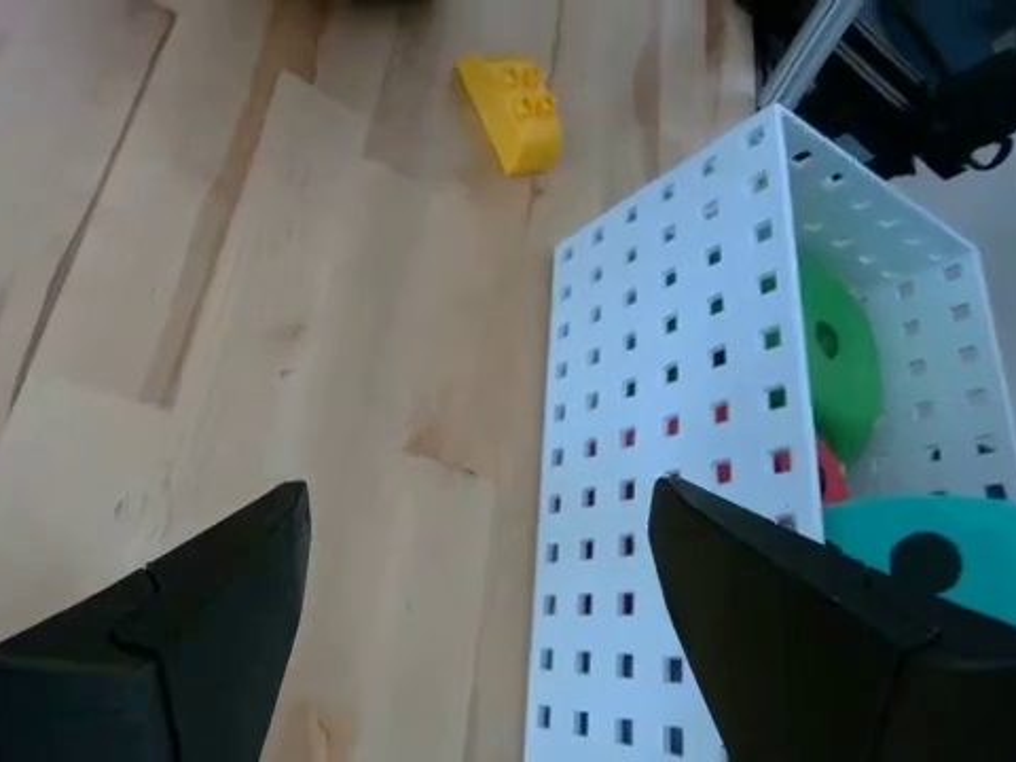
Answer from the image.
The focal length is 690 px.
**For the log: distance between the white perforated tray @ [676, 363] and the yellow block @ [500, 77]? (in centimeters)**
About 17.0 cm.

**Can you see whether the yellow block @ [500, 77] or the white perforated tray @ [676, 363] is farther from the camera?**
The yellow block is more distant.

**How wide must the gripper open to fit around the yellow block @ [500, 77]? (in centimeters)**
The yellow block @ [500, 77]: about 3.5 cm.

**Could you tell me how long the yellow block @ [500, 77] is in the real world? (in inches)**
Estimated 2.3 in.

